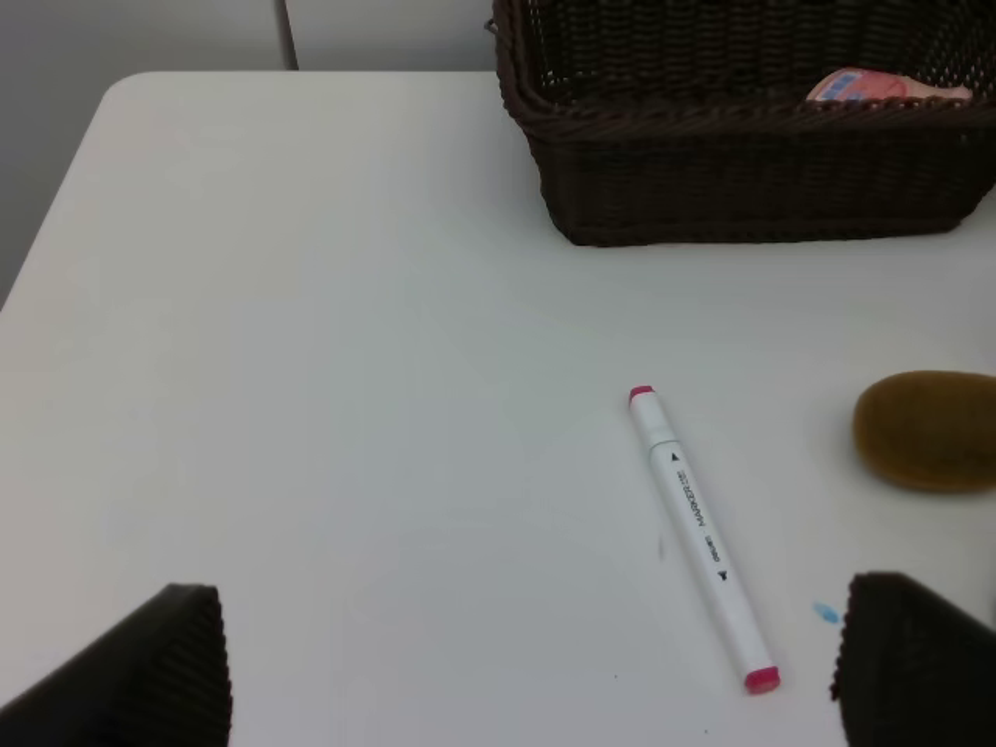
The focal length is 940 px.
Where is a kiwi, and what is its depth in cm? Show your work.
Position in the image: (926, 430)
Endpoints: (923, 371), (923, 490)
Apparent size = 490 - 371 = 119 px
Real size ≈ 5.8 cm
Depth = focal length * real size / apparent size = 940 * 5.8 / 119 = 45.8 cm
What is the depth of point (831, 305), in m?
0.52
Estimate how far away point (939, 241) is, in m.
0.56
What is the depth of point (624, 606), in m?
0.40
